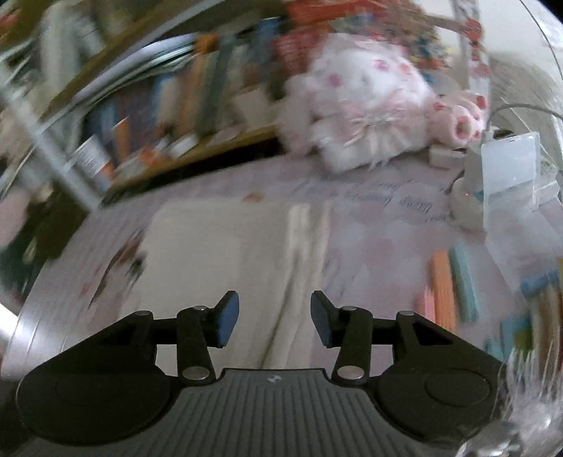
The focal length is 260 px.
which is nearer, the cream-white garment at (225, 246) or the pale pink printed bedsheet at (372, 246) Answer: Closer: the pale pink printed bedsheet
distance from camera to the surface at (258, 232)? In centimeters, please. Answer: 31.5cm.
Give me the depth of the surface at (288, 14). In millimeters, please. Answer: It's about 316mm away.
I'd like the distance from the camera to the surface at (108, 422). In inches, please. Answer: About 1.3in from the camera.
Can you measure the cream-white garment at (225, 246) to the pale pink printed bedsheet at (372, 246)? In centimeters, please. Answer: About 17.4cm apart.
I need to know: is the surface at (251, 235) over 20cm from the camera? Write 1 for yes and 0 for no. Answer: 1
